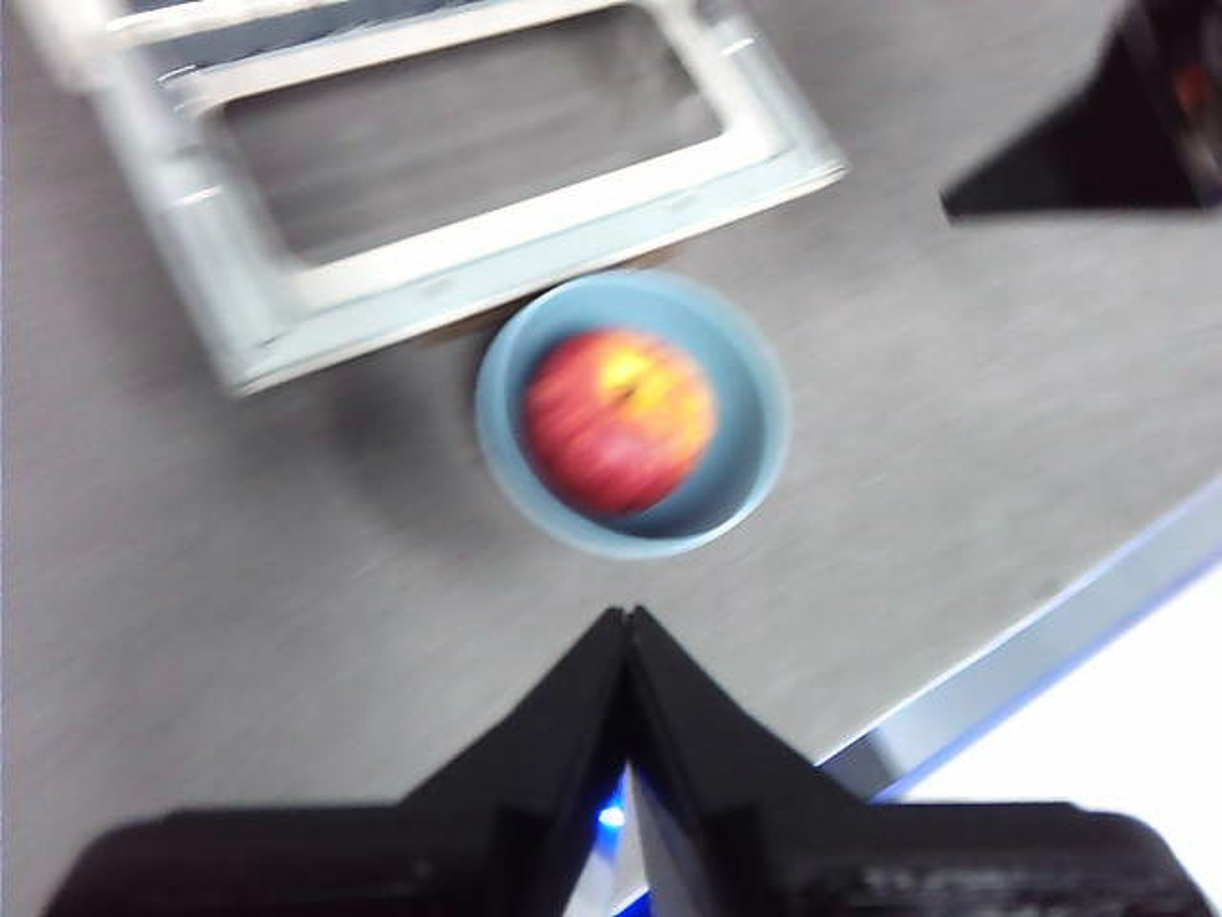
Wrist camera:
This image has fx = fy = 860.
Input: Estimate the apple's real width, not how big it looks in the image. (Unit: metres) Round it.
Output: 0.08 metres or so.
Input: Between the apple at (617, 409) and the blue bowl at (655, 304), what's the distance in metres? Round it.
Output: ~0.06 metres
